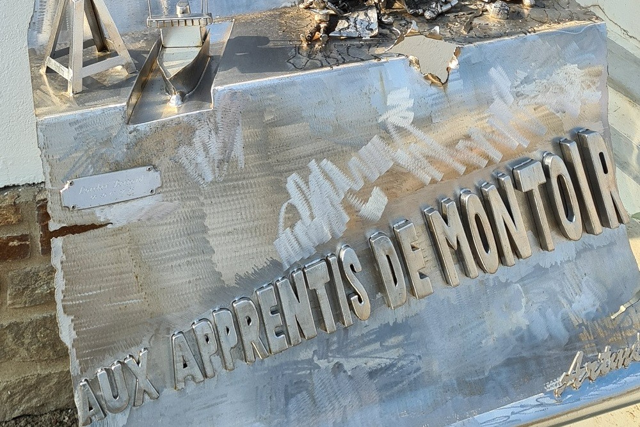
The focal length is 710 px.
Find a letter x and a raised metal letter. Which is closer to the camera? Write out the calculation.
Letter x: pixel (141, 378), depth ≈ 64.5 cm
Raised metal letter: pixel (602, 178), depth ≈ 74.3 cm
Depths: 64.5 < 74.3
Answer: letter x
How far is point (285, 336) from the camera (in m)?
0.66
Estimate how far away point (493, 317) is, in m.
0.73
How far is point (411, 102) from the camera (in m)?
0.68
